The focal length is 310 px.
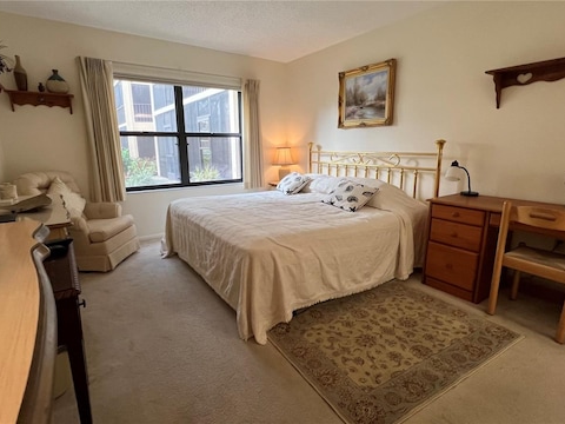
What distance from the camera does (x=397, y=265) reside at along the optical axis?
2.78 meters

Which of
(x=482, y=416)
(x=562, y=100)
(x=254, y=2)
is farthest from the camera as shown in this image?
(x=254, y=2)

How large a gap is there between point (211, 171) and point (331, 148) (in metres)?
1.78

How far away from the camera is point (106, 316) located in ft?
7.36

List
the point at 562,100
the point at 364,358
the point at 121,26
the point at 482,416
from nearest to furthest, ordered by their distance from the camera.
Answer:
1. the point at 482,416
2. the point at 364,358
3. the point at 562,100
4. the point at 121,26

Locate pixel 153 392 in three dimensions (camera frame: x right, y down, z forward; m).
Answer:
(-0.66, 0.92, 1.57)

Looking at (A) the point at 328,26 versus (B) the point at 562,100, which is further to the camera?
(A) the point at 328,26

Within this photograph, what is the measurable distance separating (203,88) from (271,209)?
2.34m

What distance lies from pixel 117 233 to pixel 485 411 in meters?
3.24

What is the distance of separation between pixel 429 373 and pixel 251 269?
1144mm

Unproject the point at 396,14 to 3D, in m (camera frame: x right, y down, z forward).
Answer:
(1.13, -1.97, 3.08)

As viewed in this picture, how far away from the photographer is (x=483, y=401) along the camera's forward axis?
151 centimetres

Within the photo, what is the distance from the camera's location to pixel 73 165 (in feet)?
11.6

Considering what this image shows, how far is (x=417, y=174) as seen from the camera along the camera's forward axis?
323cm

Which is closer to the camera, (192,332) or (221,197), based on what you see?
(192,332)

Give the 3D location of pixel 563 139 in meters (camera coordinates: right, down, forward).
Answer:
(2.07, -0.53, 2.28)

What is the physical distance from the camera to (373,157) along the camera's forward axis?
366 cm

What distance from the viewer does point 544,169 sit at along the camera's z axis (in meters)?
2.39

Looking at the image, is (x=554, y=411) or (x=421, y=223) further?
(x=421, y=223)

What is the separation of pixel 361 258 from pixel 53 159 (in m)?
3.45

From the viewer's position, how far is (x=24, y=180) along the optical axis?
3.00m

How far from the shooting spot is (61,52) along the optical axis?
10.8 ft

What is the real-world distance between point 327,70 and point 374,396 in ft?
12.5
